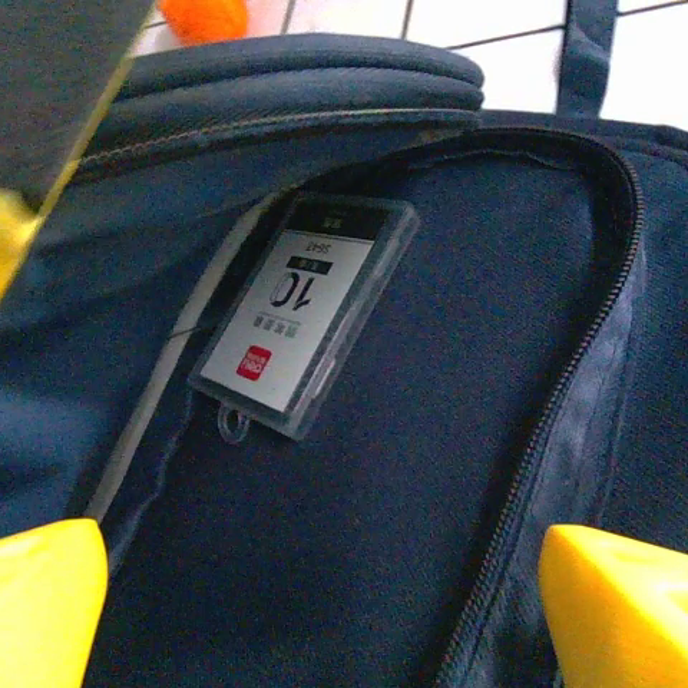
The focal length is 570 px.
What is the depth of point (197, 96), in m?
0.092
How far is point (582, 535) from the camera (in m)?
0.084
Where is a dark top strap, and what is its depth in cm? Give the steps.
Pixel: (584, 25)
Edge pixels: (562, 54), (609, 60)
Size in the image = √((609 - 562)² + (60 - 54)²) = 47 px
Real size ≈ 2.4 cm
Depth = focal length · real size / size in the image = 570 · 2.4 / 47 = 29.1 cm
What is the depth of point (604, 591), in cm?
7.5
